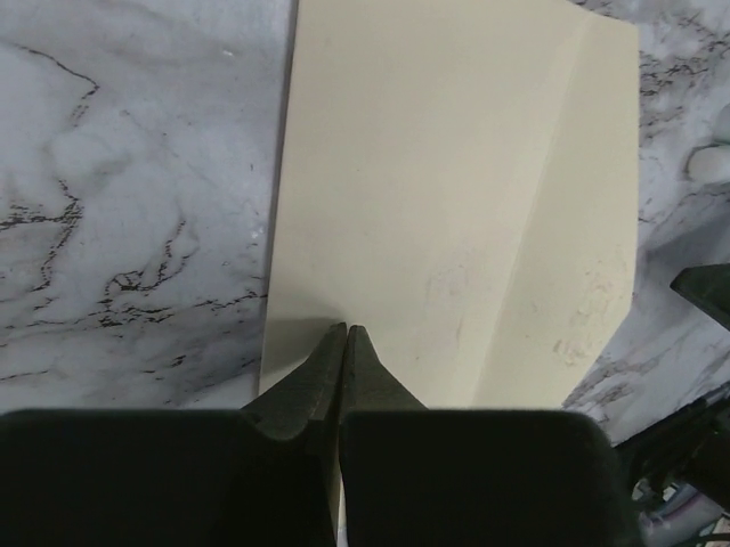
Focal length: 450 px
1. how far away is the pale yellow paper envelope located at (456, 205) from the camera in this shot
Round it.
6 in
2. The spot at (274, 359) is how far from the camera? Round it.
6 in
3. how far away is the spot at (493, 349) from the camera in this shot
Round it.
8 in
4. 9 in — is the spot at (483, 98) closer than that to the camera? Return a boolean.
true
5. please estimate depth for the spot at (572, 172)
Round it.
7 in
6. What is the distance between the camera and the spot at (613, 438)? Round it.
13 in
